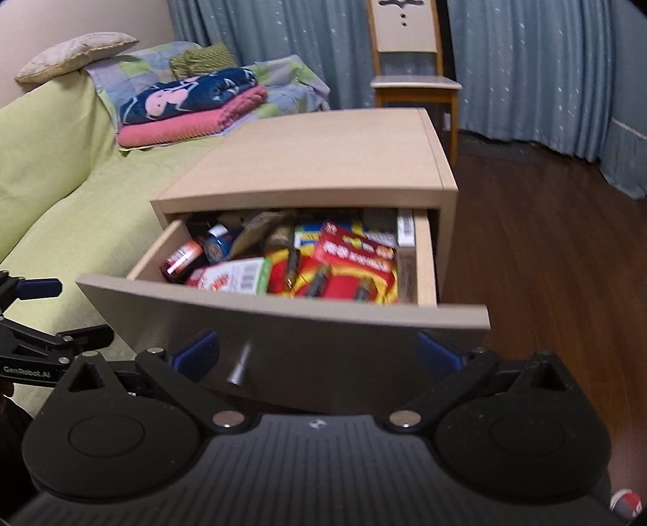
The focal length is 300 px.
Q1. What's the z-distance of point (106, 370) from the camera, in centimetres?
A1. 6.9

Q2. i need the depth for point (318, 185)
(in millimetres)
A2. 304

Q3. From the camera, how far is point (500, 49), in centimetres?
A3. 106.6

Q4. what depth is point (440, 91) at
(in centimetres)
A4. 104.4

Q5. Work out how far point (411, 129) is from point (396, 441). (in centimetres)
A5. 44.5

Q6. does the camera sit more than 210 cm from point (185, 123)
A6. No.

